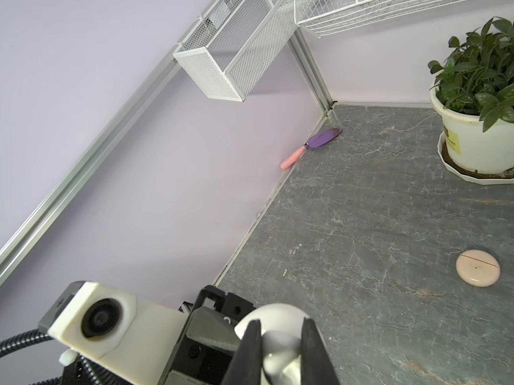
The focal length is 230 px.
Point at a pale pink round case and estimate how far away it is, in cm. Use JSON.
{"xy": [477, 268], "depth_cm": 33.5}
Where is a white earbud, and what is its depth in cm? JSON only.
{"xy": [275, 354], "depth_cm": 7.9}
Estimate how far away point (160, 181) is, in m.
0.527
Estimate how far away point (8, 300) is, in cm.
42.2
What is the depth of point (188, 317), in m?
0.193
